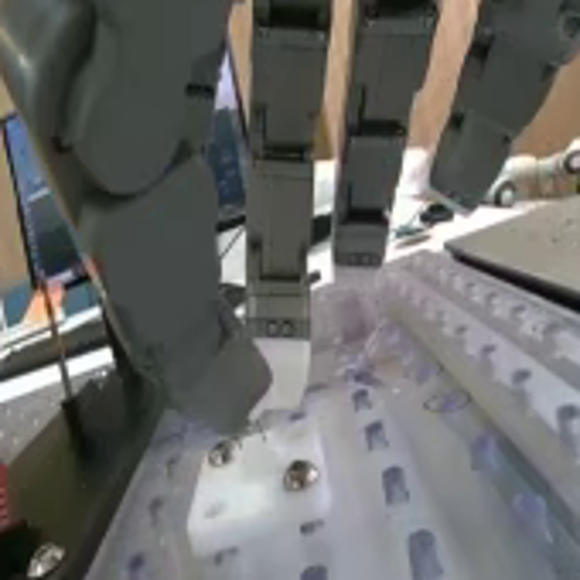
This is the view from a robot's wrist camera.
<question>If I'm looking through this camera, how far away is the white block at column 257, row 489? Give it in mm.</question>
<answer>The depth is 129 mm.</answer>
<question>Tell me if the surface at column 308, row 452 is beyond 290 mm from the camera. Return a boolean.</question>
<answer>false</answer>
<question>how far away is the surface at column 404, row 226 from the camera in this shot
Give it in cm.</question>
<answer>That's 86.6 cm.</answer>
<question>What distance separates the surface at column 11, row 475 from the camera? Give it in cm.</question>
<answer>That's 19.2 cm.</answer>
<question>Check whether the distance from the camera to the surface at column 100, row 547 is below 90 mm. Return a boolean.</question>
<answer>false</answer>
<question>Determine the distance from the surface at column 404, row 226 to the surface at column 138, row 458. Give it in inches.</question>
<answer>It comes to 29.4 in.</answer>
